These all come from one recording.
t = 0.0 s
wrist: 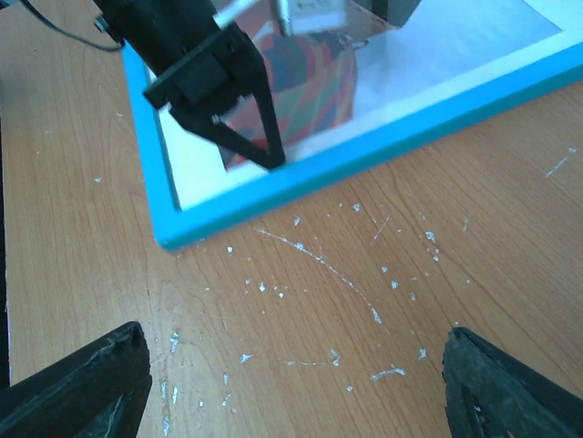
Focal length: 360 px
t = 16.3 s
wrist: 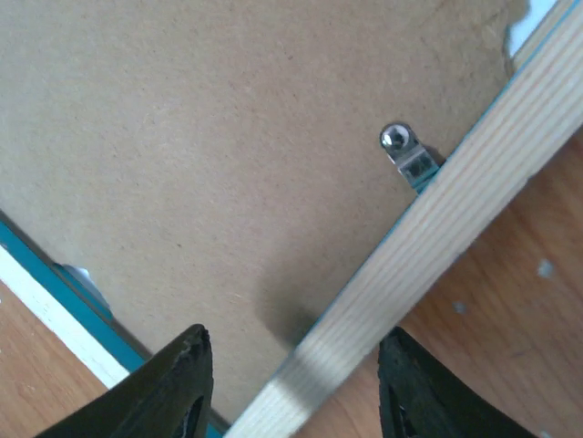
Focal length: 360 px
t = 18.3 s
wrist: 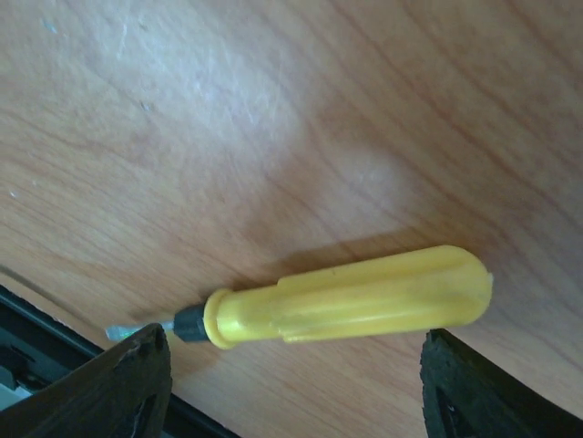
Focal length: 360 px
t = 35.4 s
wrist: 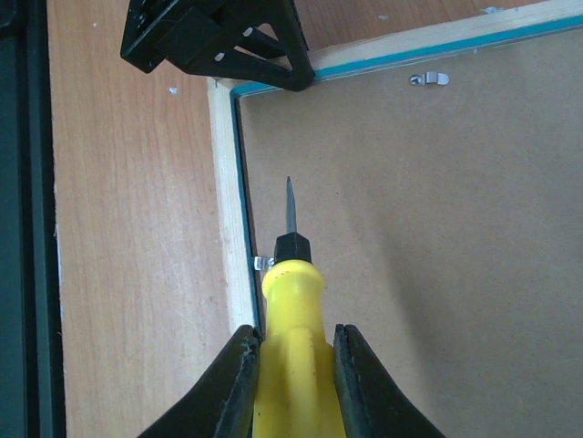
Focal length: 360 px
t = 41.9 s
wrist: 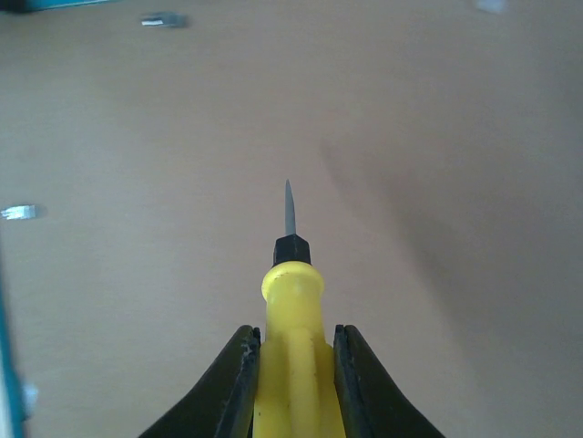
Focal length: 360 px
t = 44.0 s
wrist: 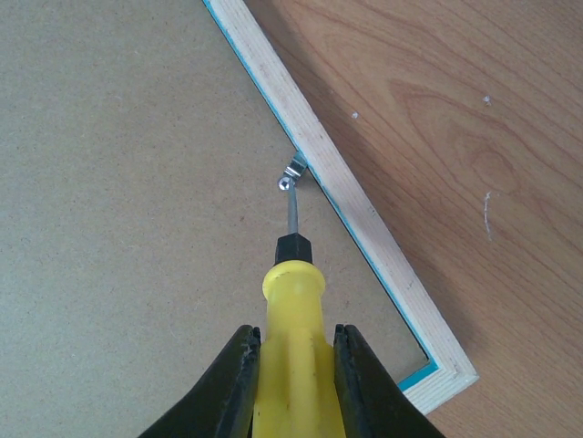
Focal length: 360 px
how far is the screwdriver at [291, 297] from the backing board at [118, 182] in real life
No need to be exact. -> Roughly 12 centimeters in a straight line.
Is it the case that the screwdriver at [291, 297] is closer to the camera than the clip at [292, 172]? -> yes
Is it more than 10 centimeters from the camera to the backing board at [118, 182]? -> yes
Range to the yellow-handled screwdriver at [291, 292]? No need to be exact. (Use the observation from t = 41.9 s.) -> About 10 centimeters.
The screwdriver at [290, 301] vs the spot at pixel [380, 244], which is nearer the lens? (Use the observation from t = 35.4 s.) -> The screwdriver at [290, 301] sits closer.
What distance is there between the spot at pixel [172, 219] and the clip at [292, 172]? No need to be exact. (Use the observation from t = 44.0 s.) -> About 6 centimeters.
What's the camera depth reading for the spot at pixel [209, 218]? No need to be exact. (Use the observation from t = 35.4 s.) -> It's 23 centimeters away.
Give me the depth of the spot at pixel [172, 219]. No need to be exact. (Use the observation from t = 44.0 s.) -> It's about 18 centimeters away.
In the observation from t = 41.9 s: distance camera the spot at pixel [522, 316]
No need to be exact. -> Looks like 21 centimeters.
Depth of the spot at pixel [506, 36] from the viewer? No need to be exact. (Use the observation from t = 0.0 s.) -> The depth is 31 centimeters.
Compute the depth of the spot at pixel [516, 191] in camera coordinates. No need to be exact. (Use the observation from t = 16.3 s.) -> The camera is 8 centimeters from the spot at pixel [516, 191].
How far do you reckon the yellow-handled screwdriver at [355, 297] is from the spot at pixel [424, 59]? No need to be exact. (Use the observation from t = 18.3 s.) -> Estimated: 6 centimeters.
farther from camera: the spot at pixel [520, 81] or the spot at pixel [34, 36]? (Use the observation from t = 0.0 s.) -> The spot at pixel [34, 36], by depth.
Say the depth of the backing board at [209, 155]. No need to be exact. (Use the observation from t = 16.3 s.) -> 12 centimeters or so.
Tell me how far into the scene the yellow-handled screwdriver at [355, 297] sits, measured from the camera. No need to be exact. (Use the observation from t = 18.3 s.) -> About 9 centimeters.
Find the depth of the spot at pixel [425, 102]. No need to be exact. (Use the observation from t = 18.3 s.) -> Somewhere near 7 centimeters.
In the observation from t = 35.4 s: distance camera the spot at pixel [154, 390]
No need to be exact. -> 21 centimeters or so.
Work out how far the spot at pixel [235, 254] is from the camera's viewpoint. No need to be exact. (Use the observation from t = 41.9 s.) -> Somewhere near 22 centimeters.
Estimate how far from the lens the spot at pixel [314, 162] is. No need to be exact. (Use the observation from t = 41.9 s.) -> About 21 centimeters from the camera.
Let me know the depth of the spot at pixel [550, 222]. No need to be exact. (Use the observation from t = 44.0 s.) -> About 18 centimeters from the camera.
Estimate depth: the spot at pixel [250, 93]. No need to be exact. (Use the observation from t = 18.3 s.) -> About 8 centimeters from the camera.
